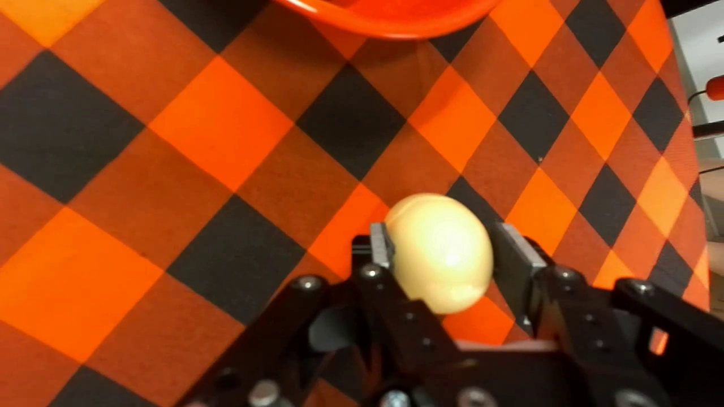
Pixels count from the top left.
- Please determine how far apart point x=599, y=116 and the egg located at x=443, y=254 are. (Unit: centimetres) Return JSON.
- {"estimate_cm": 17.9}
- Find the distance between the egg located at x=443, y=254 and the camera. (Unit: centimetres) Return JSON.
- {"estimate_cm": 15.0}
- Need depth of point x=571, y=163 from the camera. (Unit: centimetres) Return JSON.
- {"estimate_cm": 25.0}
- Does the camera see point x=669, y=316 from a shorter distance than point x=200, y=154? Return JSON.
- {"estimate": true}
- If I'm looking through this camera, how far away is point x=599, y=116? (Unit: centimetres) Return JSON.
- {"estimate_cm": 26.1}
